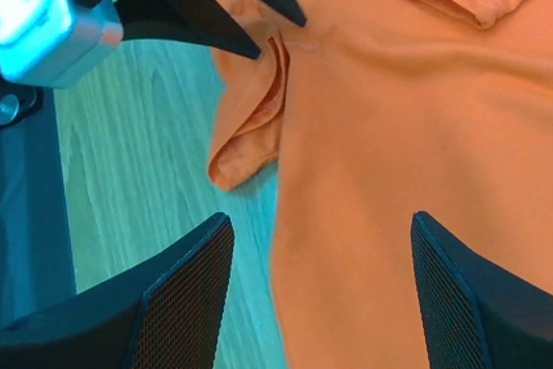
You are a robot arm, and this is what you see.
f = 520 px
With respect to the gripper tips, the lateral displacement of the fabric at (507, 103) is 11.2 centimeters right.
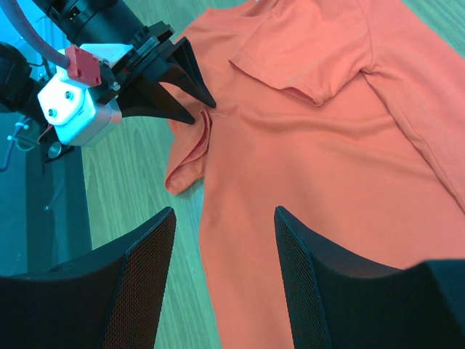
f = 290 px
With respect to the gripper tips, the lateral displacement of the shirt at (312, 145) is 9.8 centimeters right.
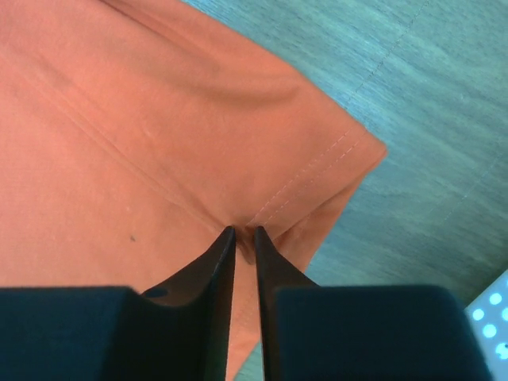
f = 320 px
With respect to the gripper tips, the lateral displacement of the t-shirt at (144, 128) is 4.5 centimeters left.
